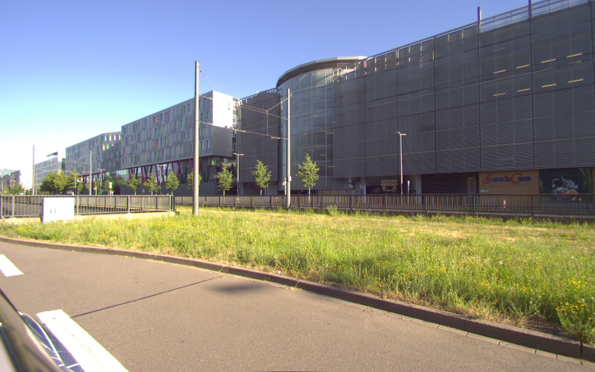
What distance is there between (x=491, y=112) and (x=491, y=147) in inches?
168

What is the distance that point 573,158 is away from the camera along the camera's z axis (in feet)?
109

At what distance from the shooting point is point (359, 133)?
53.0 meters

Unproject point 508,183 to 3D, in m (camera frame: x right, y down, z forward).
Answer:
(26.16, -0.24, 37.53)

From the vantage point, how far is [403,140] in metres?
45.6

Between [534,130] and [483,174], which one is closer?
[534,130]

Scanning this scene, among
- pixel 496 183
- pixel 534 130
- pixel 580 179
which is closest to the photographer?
pixel 580 179

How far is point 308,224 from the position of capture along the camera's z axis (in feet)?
49.2

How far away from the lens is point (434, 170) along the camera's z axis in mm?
42614

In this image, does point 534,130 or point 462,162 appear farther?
point 462,162

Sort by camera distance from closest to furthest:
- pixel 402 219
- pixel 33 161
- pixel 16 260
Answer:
pixel 16 260 < pixel 402 219 < pixel 33 161

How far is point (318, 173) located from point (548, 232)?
147ft

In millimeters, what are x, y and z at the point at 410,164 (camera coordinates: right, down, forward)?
(17029, -2832, 44844)

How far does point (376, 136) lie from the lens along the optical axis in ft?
162

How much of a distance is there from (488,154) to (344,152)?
2220 centimetres

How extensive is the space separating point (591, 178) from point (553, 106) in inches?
332

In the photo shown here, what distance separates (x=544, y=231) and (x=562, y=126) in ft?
102

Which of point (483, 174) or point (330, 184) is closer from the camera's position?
point (483, 174)

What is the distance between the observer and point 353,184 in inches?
2160

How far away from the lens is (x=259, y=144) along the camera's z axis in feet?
221

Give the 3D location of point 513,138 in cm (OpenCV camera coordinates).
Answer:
(2629, -537, 3685)

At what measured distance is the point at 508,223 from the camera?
14.6 meters

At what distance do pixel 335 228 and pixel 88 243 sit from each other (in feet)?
29.7
